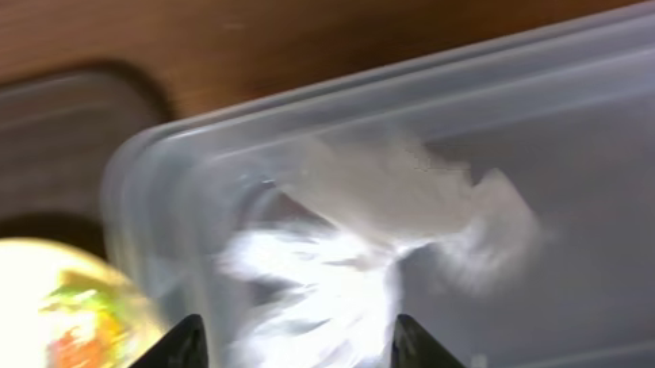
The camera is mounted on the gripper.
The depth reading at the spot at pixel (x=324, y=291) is 0.219 m.
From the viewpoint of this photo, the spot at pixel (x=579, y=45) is 0.231 m away.
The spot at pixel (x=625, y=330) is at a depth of 0.219 m.
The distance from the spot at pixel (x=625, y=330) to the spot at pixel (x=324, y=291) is 0.146 m.
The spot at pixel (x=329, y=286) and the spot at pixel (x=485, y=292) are 0.076 m apart.
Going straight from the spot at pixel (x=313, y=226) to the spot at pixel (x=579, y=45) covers 0.163 m.
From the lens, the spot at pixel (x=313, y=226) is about 0.220 m away.
